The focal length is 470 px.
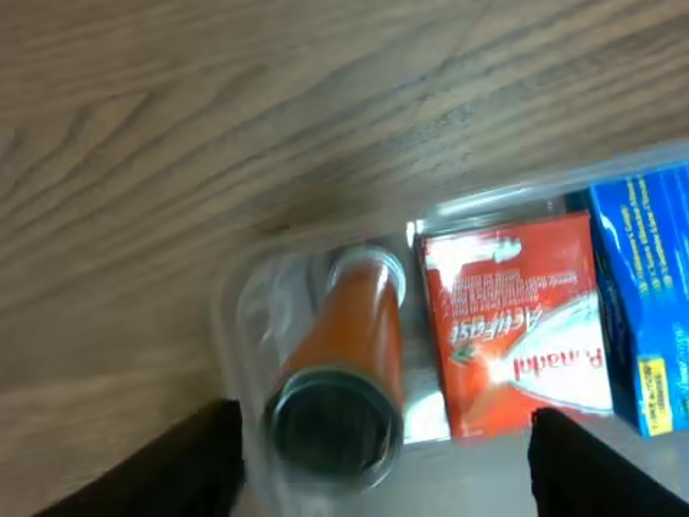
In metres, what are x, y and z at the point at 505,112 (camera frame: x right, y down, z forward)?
(0.074, -0.067, 0.208)

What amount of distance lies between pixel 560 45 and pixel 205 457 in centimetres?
21.5

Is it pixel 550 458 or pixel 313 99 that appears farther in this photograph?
pixel 313 99

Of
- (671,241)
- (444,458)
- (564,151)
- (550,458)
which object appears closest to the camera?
(550,458)

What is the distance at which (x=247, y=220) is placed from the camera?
0.224m

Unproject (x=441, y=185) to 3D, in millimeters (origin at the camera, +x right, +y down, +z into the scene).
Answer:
(45, -34, 214)

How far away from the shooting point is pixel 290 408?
94 mm

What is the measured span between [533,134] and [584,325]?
0.292ft

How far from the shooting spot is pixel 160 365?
0.776 feet

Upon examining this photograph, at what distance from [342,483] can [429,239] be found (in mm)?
115

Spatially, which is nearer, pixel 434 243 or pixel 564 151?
pixel 434 243

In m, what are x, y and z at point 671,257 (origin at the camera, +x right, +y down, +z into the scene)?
(0.139, 0.000, 0.186)

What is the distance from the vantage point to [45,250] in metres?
0.233

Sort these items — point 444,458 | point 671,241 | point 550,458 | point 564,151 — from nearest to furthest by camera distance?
1. point 550,458
2. point 671,241
3. point 564,151
4. point 444,458

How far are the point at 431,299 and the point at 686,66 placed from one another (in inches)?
6.28

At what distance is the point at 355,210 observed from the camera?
0.219m

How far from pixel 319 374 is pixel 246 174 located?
0.484ft

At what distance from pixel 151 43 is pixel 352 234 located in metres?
0.124

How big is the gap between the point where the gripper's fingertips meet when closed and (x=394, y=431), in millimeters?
3

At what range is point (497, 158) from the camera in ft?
0.691

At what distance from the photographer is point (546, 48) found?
20.3cm

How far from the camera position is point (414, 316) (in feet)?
0.730

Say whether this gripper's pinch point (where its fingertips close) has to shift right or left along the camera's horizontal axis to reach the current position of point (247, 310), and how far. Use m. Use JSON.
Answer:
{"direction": "left", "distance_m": 0.054}

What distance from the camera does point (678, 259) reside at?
0.185 meters

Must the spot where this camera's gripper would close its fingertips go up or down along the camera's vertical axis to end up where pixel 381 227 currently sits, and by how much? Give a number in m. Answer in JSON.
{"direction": "up", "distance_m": 0.049}

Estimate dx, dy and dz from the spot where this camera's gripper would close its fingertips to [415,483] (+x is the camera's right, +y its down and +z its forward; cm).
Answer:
(2.9, 8.1, 14.0)

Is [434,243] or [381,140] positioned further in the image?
[381,140]
